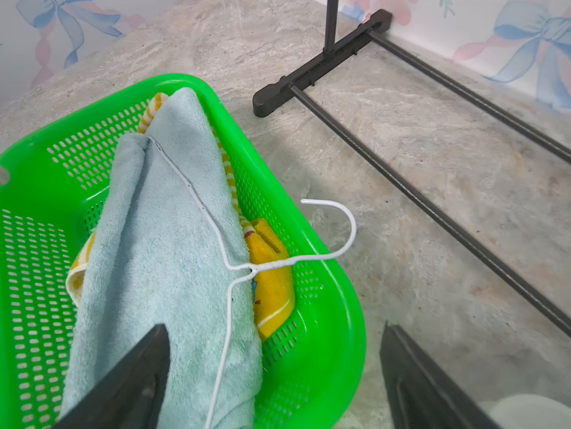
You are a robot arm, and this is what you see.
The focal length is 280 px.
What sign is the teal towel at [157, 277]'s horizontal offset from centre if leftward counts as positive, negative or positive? Positive
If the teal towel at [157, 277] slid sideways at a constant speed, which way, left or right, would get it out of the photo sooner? Left
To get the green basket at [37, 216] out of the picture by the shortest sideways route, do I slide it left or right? Left
